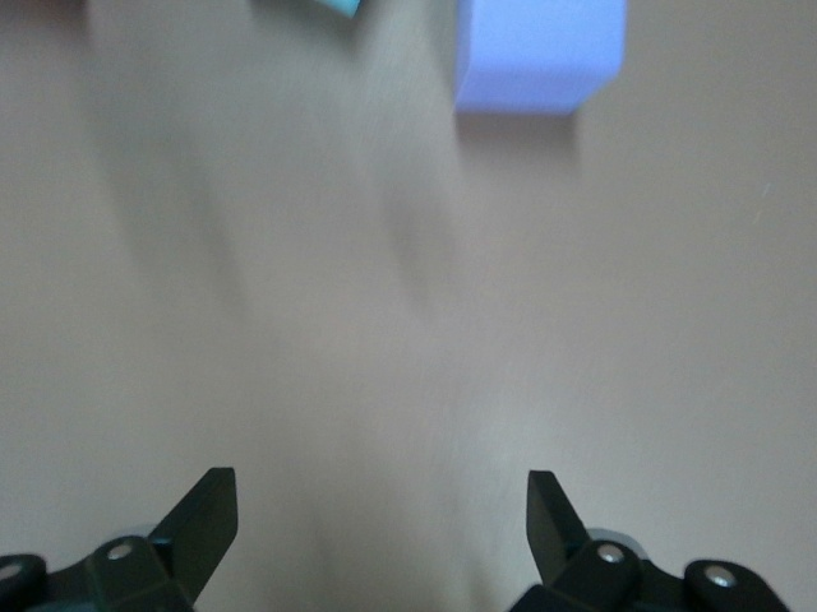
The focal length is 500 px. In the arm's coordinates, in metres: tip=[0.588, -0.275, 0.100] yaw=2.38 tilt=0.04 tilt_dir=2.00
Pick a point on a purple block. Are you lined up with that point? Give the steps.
Purple block: at (543, 52)
Where the gripper would land: (385, 405)
Error right in the image ≈ 0.067 m
Error up in the image ≈ 0.159 m
Image right, in the arm's axes = (cos(yaw), sin(yaw)) = (cos(2.38), sin(2.38)) = (-0.724, 0.690)
Image up, in the arm's axes = (-sin(yaw), cos(yaw)) = (-0.690, -0.724)
Move = error right × image right + error up × image up = 0.067 × (-0.724, 0.690) + 0.159 × (-0.690, -0.724) = (-0.158, -0.069) m
Goal = tip + move = (0.588, -0.275) + (-0.158, -0.069) = (0.430, -0.344) m
Length of the move = √((-0.158)² + (-0.069)²) = 0.172 m
Lined up (within 0.02 m)? 0.172 ≥ 0.02, so no
